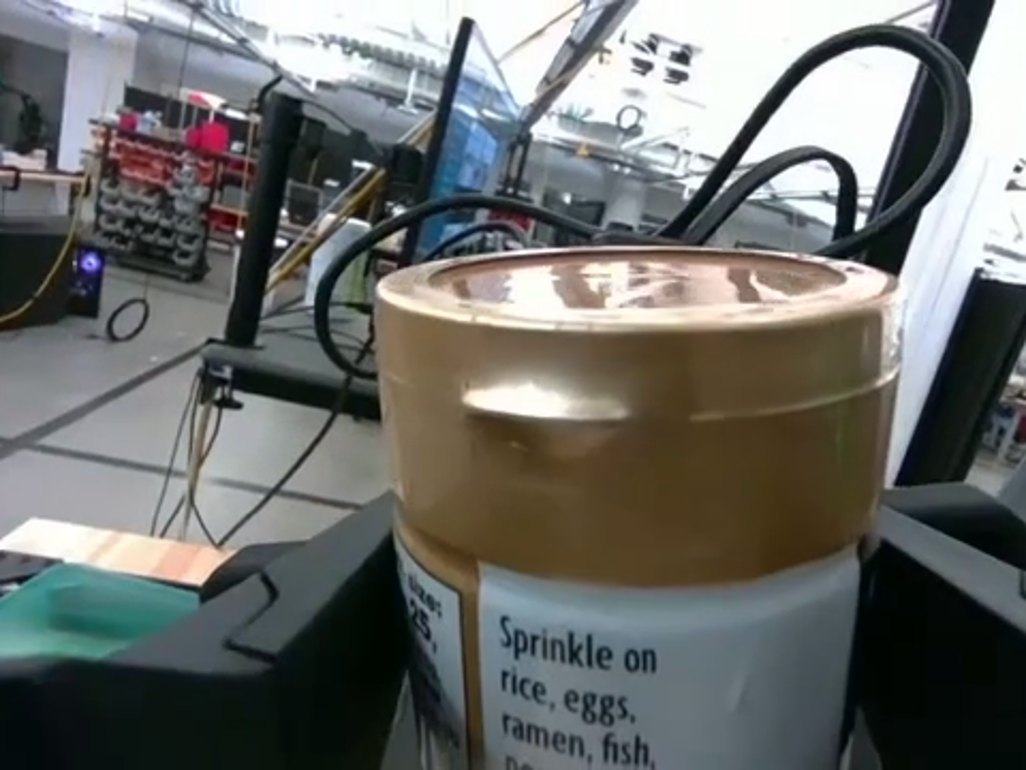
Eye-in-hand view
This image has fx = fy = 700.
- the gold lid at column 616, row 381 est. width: 4.7 cm.
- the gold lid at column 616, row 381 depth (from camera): 5.3 cm.
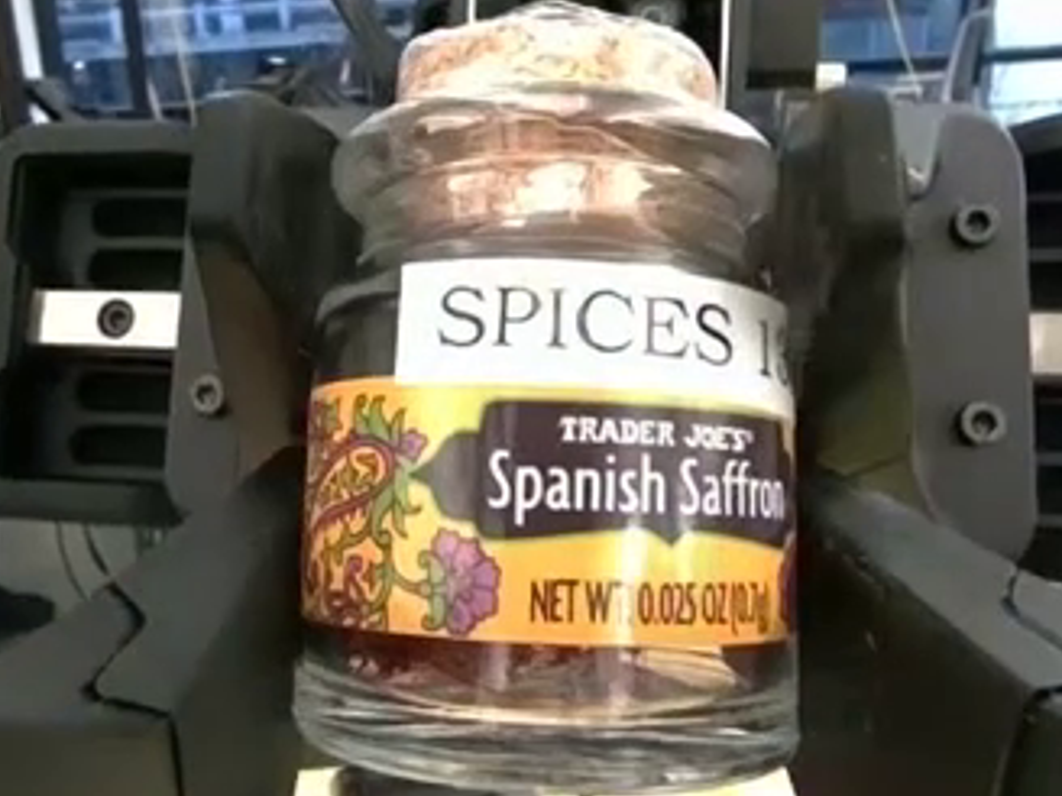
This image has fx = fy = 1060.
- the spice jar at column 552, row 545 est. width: 3.8 cm.
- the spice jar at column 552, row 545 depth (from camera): 7.4 cm.
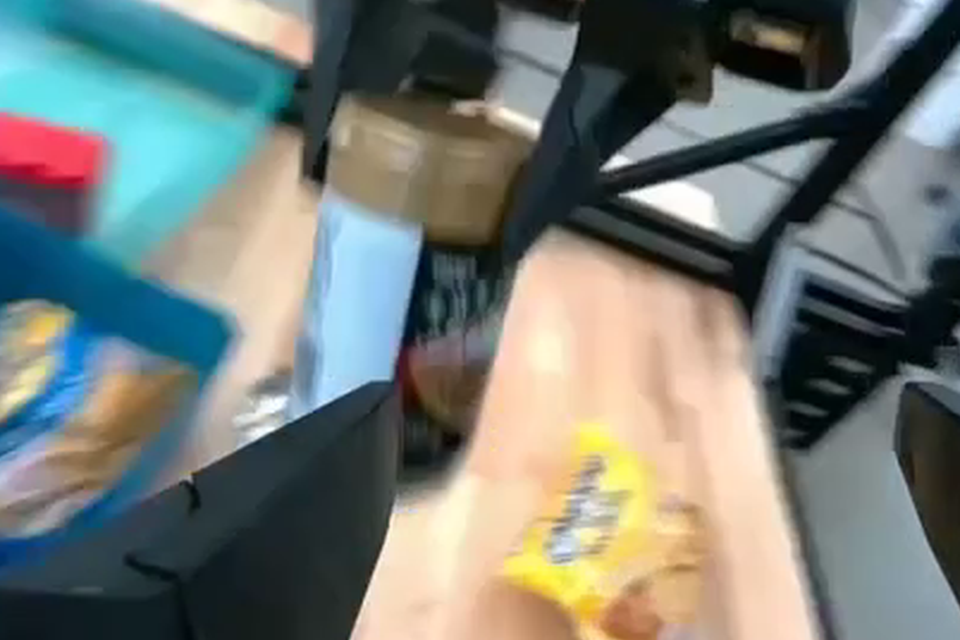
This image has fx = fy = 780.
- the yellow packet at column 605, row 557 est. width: 10.6 cm.
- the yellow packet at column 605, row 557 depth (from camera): 45.4 cm.
